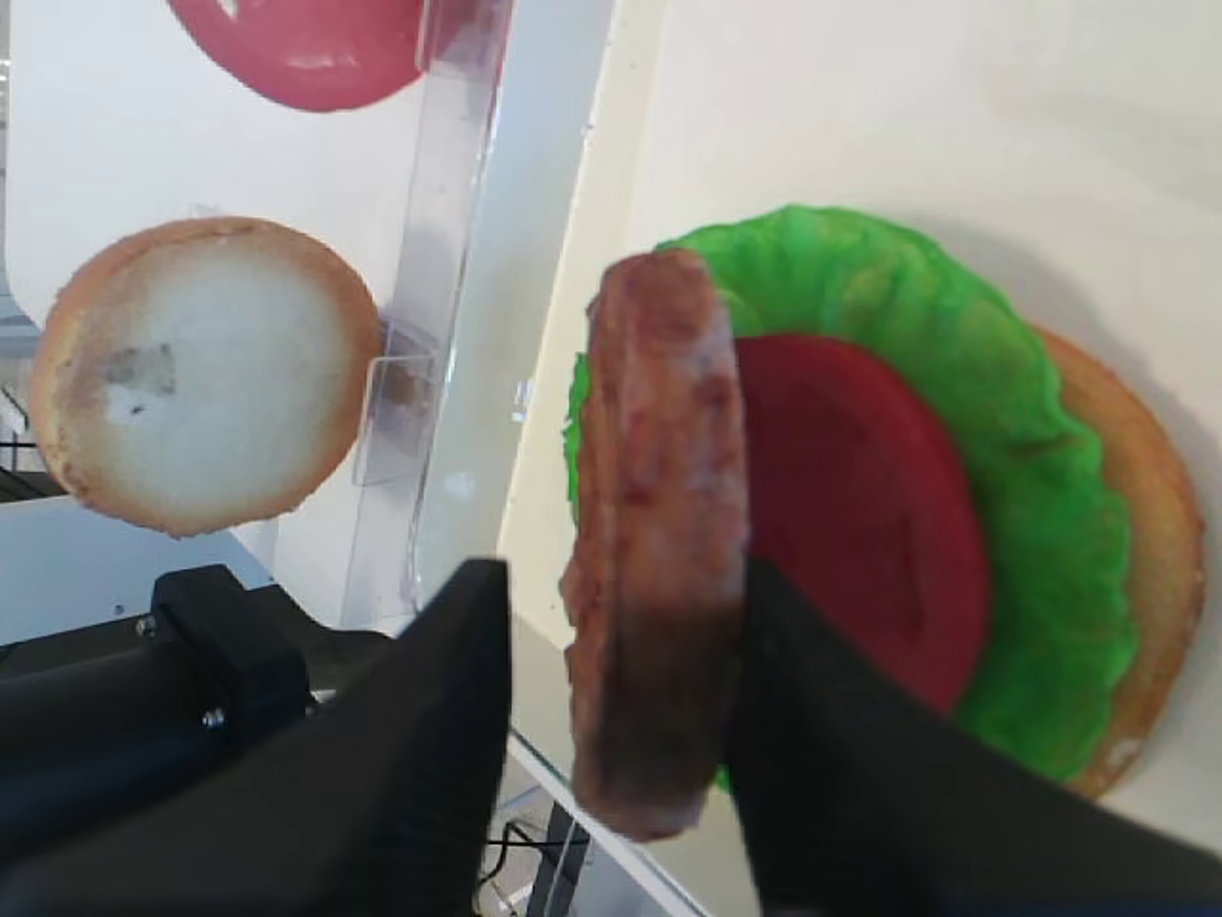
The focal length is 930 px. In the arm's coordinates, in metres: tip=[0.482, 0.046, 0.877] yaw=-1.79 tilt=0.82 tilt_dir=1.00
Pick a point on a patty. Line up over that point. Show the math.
Patty: pixel (657, 556)
Going straight down, the gripper lands at: (830, 550)
Gap right in the picture ~ 0.011 m (measured in the arm's xy plane; from this camera angle, the point appears left of the landing spot)
Gap up in the picture ~ 0.012 m
Picture right, in the arm's axes = (cos(yaw), sin(yaw)) = (cos(-1.79), sin(-1.79)) = (-0.217, -0.976)
Picture up, in the arm's axes = (-sin(yaw), cos(yaw)) = (0.976, -0.217)
Move = gap right * picture right + gap up * picture up = 0.011 * (-0.217, -0.976) + 0.012 * (0.976, -0.217) = (0.009, -0.013) m
New position = tip + move = (0.482, 0.046) + (0.009, -0.013) = (0.491, 0.033) m
Distance to move = sqrt(0.009**2 + (-0.013)**2) = 0.016 m
Already lined up (within 0.02 m)? 0.016 < 0.02, so yes
